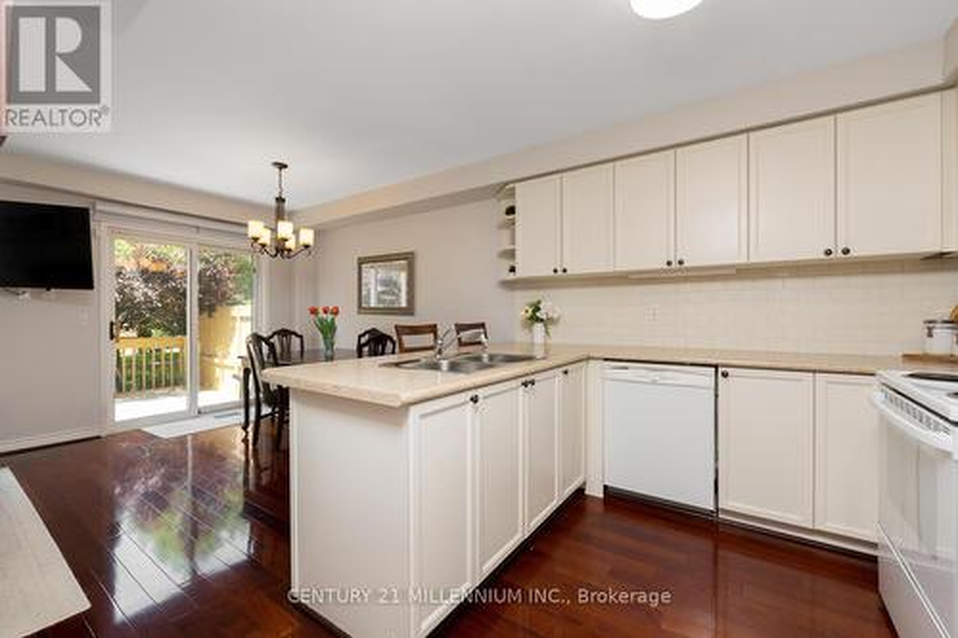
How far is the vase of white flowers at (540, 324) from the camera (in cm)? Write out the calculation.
Opposite edges: (540, 298), (540, 344)
Physical span ~ 37.0 cm
Span in the image = 344 - 298 = 46 px
Focal length ~ 410 px
Distance from the camera = focal length * physical span / span in the image = 410 * 37.0 / 46 = 329.8 cm
